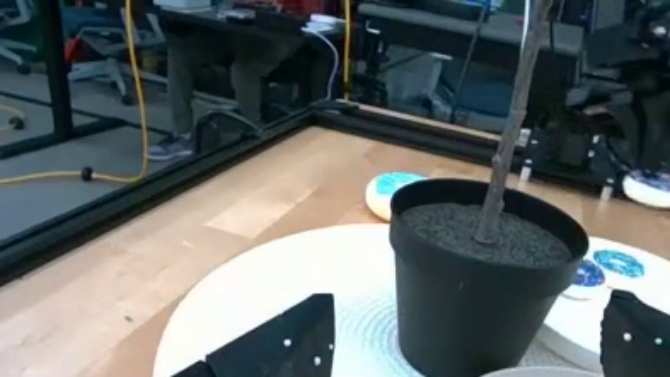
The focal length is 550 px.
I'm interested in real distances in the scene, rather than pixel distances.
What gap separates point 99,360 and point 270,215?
0.225 m

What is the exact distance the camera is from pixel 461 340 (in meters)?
0.307

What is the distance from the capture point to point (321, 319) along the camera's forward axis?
0.091 metres

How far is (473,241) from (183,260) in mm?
232

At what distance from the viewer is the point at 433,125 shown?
33.20 inches

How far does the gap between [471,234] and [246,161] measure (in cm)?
37.5

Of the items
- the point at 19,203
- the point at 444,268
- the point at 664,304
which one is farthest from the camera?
the point at 19,203

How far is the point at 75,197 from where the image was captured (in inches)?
93.38

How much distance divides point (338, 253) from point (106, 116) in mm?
2937

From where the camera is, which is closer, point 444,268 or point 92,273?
point 444,268

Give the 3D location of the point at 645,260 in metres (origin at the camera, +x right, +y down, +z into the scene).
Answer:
(0.283, 0.064, 0.465)

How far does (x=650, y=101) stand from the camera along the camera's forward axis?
455 millimetres

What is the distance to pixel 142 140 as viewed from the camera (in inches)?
117.80

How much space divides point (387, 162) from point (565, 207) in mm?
227

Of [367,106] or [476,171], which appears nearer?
[476,171]

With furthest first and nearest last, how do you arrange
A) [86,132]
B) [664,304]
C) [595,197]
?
[86,132]
[595,197]
[664,304]

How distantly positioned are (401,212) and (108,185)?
2376 mm

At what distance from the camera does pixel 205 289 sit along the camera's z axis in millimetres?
402

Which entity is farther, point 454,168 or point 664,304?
point 454,168

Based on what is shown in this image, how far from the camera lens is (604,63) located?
44.6cm

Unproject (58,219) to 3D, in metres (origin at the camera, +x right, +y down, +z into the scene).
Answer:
(-0.209, 0.025, 0.459)

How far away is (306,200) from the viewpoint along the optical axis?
0.574m

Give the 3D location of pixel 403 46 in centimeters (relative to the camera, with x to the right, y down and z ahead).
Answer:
(14.6, -29.5, 116.7)
